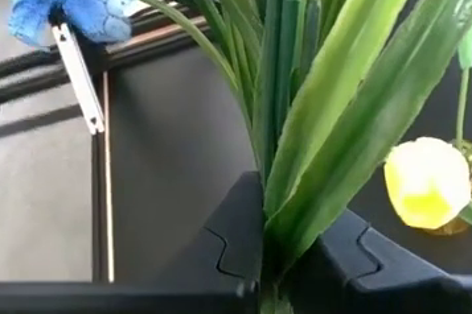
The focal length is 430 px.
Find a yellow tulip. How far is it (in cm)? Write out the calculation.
Pixel: (427, 169)
Edge pixels: (416, 139), (441, 225)
Size in the image = √((441 − 416)² + (225 − 139)²) = 90 px
Real size ≈ 3.7 cm
Distance = focal length × real size / size in the image = 430 × 3.7 / 90 = 17.7 cm
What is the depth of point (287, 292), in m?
0.09
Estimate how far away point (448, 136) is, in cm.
48.2
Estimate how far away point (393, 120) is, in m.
0.07
